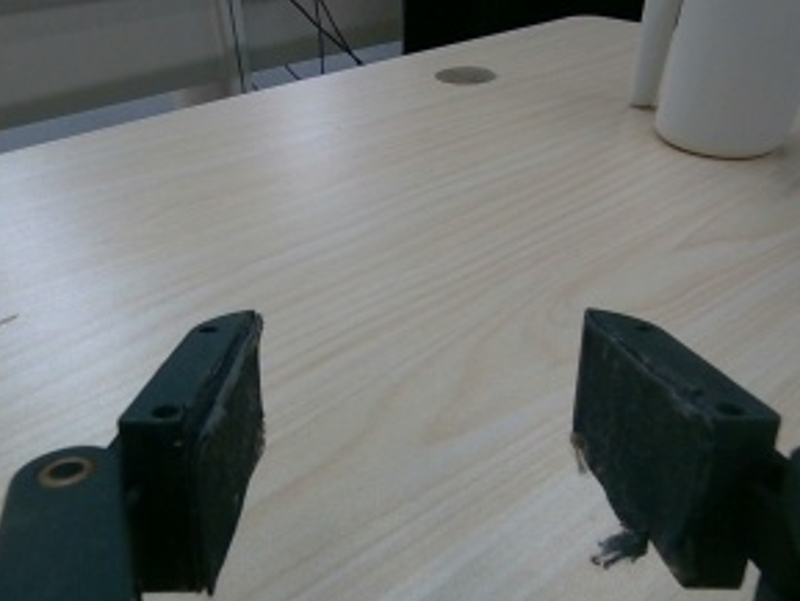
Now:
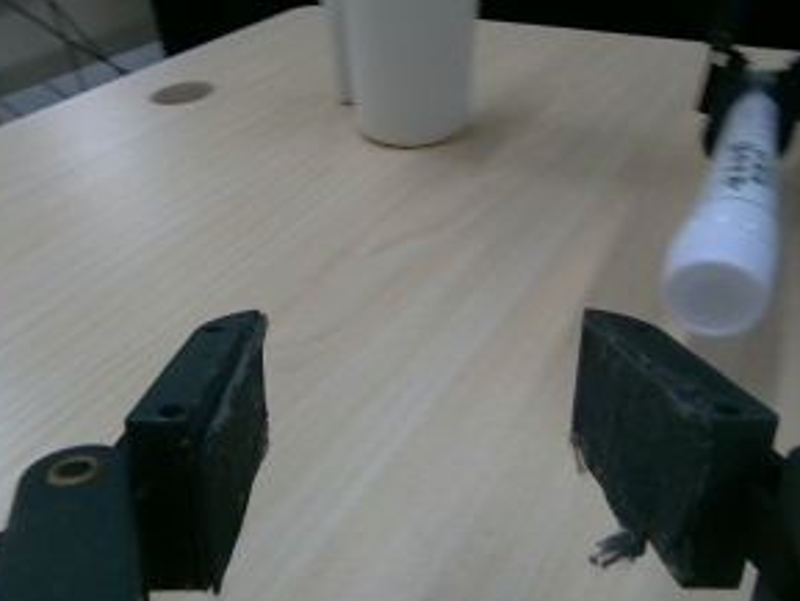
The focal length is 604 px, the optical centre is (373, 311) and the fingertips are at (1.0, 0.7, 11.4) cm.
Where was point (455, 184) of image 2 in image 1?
[771, 199]
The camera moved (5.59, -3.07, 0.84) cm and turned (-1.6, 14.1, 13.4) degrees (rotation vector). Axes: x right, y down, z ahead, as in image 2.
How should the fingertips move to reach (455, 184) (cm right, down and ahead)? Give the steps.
Same point in image 1: (771, 199)
Lens distortion: small
Without the rotation = (771, 199) rotated by (1.6, -14.1, -13.4) degrees = (554, 131)
Shift in x = 554 - 455 = 99 px
Pixels from centre = 554 - 373 = 181 px
Depth = (focal length × move right - pixels from centre × move ahead) / shift = (604 × 5.59 - 181 × 0.84) / 99 = (3376.36 - 152.04) / 99 = 3224.32 / 99 = 32.6 cm
Right of the camera = (x - centre x) × depth / focal length = (455 - 373) × 32.6 / 604 = 4.4 cm
Down from the camera = (y - centre y) × depth / focal length = (184 - 311) × 32.6 / 604 = -6.9 cm
Offset = (right, down, depth) - fingertips = (4.4, -6.9, 32.6) - (1.0, 0.7, 11.4) = (3.4, -7.6, 21.2) cm
Would closing now pinch that exact spot? no
